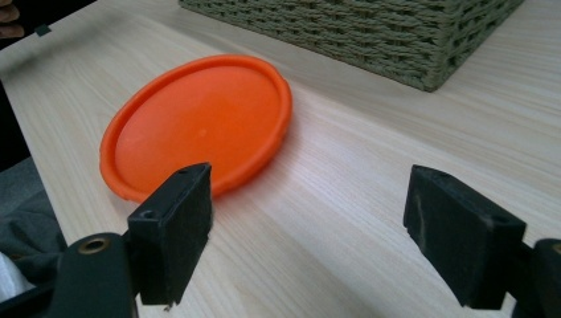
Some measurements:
Between the point at column 434, row 285 and the disc at column 199, row 125, what's closest to the camera?

the point at column 434, row 285

Between the point at column 212, row 155 and the point at column 176, row 259, what's closest to the camera?

the point at column 176, row 259

Range to the point at column 474, row 33? No need to be exact. Don't use digits.

eight inches

